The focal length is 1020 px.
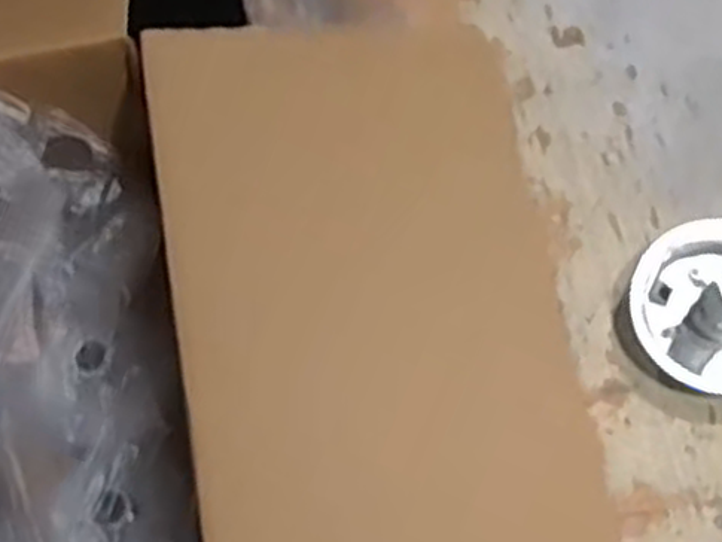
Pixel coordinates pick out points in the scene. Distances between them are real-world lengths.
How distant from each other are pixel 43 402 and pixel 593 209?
344 mm

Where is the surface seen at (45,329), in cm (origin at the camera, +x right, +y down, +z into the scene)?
(-19.4, 3.7, 62.6)

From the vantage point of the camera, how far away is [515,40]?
648 millimetres

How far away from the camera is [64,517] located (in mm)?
564

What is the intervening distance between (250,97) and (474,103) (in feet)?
0.450

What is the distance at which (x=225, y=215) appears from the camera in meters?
0.539

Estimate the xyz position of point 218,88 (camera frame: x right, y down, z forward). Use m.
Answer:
(-0.077, -0.097, 0.563)

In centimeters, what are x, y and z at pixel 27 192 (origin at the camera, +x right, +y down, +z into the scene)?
(-19.8, -4.5, 61.1)

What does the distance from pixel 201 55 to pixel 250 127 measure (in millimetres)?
50

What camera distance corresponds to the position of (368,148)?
1.887 ft

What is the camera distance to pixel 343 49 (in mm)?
606

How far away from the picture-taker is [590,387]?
0.549 meters

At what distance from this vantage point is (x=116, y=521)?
1.865ft

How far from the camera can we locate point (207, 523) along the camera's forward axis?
0.478 metres

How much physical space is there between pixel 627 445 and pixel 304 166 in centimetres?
23.0

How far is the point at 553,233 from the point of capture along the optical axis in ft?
1.919
